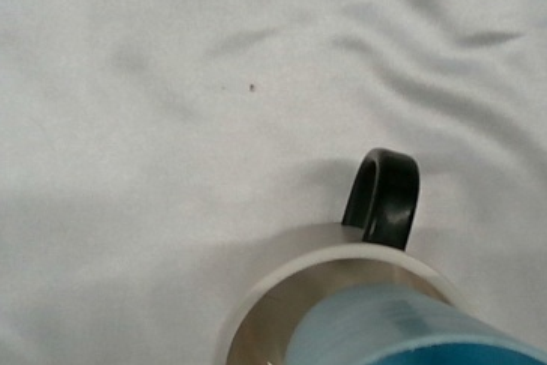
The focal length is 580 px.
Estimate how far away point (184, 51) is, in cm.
26.2
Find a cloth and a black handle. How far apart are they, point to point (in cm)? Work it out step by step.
Cloth: pixel (125, 56), depth ≈ 26.0 cm
Black handle: pixel (382, 202), depth ≈ 20.3 cm
Gap in the image plane ≈ 12.7 cm
Depth gap = 26.0 - 20.3 = 5.7 cm
Distance = sqrt(gap in the image plane^2 + depth gap^2) = sqrt(12.7^2 + 5.7^2) = 13.9 cm
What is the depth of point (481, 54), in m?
0.27
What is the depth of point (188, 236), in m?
0.27
